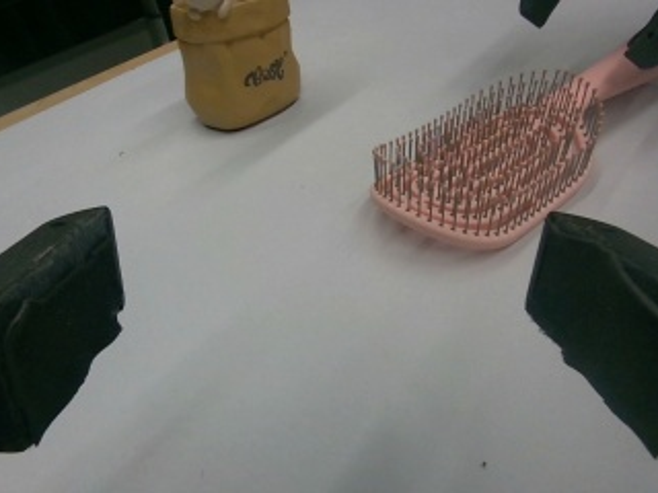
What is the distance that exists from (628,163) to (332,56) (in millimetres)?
251

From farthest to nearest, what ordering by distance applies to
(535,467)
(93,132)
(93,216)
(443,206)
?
1. (93,132)
2. (443,206)
3. (535,467)
4. (93,216)

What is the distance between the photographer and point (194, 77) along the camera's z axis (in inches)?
11.39

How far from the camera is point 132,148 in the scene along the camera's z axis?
0.307 meters

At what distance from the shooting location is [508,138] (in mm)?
240

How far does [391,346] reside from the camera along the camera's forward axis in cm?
16.8

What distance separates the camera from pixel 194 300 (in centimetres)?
19.4

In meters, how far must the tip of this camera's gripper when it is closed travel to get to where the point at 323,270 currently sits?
0.089

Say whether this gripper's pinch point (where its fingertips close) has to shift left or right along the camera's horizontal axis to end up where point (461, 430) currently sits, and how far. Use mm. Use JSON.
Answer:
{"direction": "right", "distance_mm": 40}

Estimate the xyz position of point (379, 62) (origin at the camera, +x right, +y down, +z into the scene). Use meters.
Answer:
(0.041, -0.152, 0.373)

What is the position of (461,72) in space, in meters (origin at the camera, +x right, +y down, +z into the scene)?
(0.098, -0.129, 0.339)

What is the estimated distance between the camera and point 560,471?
0.434 feet

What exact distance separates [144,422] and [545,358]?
0.465 ft

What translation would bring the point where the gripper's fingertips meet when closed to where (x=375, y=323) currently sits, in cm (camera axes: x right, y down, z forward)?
(1.7, 2.8, 6.5)

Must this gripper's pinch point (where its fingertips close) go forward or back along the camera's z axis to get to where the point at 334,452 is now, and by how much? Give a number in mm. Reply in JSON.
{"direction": "forward", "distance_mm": 28}

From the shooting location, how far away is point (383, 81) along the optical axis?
34.4 cm

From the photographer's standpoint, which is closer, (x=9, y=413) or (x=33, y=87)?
(x=9, y=413)

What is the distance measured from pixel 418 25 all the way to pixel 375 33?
0.138 feet

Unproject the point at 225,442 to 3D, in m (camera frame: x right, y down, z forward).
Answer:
(-0.035, 0.065, 0.145)

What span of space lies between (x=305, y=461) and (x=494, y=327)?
8.4 cm

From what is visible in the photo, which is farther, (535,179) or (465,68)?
(465,68)

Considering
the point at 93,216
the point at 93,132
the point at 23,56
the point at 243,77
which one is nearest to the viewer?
the point at 93,216

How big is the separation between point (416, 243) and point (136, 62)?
462mm

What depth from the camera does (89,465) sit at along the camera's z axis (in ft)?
0.467

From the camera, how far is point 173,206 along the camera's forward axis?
0.249m

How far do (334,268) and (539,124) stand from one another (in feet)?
0.458

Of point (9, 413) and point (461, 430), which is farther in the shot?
point (461, 430)
